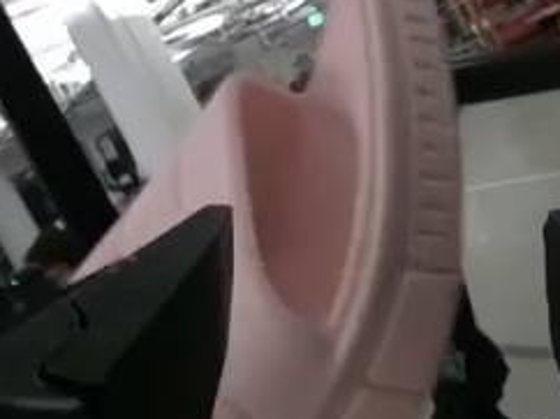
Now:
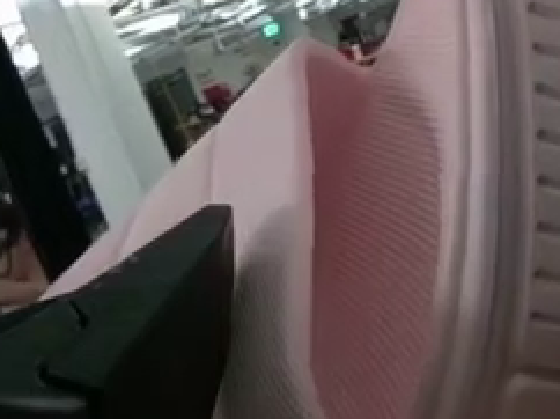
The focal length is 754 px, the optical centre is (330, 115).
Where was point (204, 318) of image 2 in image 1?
on the gripper
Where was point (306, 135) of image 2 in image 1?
moved
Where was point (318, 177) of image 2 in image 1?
moved
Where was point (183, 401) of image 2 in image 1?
on the gripper
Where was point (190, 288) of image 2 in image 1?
on the gripper
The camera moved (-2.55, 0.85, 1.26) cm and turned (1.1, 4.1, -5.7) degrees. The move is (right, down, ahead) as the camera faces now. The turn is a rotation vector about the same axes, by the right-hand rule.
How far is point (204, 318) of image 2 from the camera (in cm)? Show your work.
Match in image 1: it moves with the camera, so can't triangulate
Depth ≈ 8.9 cm
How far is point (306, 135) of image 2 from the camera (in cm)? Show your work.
Match in image 1: it moved, so can't triangulate
Depth ≈ 10.9 cm
